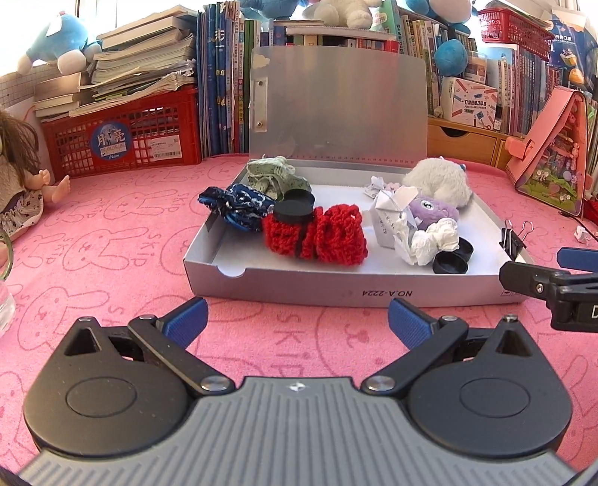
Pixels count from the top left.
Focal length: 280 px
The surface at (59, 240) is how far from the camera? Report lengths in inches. 10.1 in
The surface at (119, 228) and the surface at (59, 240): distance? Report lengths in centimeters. 9.6 cm
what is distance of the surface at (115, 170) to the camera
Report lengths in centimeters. 45.6 cm
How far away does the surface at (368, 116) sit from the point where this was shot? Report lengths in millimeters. 439 mm
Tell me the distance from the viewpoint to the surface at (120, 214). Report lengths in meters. 0.310 m
